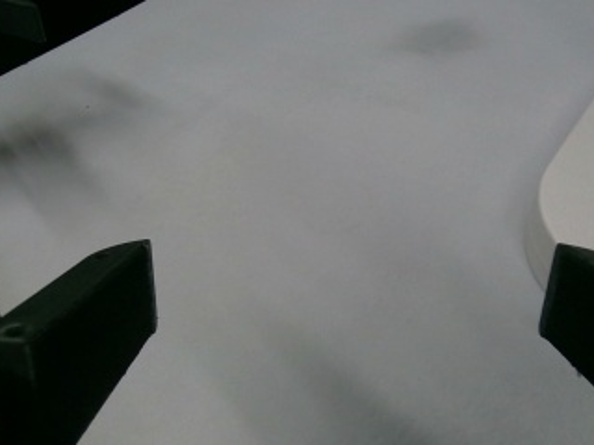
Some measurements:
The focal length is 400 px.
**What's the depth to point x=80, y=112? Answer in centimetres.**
approximately 37.9 cm

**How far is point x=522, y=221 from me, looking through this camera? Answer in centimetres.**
approximately 18.8 cm

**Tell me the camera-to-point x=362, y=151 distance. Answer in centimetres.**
approximately 24.7 cm

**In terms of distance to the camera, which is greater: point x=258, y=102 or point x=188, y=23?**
point x=188, y=23

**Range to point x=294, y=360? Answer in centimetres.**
approximately 17.4 cm

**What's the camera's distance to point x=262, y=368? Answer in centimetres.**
approximately 17.6 cm

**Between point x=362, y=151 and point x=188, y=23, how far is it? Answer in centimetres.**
approximately 31.9 cm

